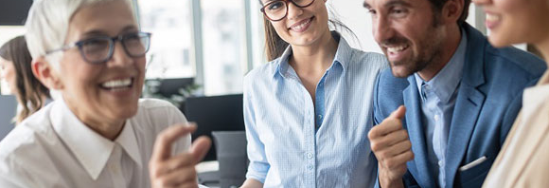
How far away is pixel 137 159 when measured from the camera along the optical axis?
1.44 m

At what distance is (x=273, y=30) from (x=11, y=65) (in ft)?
5.43

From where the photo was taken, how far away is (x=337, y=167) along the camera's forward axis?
204cm

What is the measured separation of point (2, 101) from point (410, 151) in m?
3.25

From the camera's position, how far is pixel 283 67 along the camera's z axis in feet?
7.20

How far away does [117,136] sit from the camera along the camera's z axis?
1430 millimetres

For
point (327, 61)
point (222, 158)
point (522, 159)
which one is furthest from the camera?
point (222, 158)

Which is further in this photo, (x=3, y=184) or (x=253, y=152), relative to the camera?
(x=253, y=152)

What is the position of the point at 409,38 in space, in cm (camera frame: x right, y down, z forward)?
(34, -14, 158)

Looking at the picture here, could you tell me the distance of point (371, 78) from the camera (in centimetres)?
209

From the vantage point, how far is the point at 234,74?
9.70 meters

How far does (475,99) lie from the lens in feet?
5.06

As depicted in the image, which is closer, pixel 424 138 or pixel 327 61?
pixel 424 138

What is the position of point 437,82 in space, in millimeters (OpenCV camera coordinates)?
(425, -31, 1629)

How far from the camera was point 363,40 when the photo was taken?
4711 millimetres

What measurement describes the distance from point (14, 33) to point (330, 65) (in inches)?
147

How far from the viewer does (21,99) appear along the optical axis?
10.5 ft

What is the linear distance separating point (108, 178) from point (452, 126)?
844 mm

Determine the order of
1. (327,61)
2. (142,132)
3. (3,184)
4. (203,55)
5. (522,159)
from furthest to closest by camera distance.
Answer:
(203,55)
(327,61)
(142,132)
(3,184)
(522,159)

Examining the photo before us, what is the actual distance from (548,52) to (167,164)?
0.67 m

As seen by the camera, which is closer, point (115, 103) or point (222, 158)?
point (115, 103)

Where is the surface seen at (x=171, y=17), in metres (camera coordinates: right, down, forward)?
(-1.37, -1.02, 8.38)

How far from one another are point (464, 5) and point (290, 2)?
64cm
